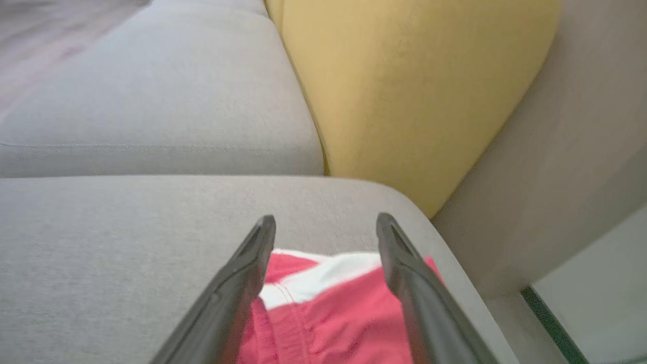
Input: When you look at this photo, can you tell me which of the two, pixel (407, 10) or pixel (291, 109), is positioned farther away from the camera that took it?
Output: pixel (291, 109)
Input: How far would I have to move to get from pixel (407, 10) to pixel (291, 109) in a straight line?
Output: 306 mm
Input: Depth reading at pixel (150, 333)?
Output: 178 mm
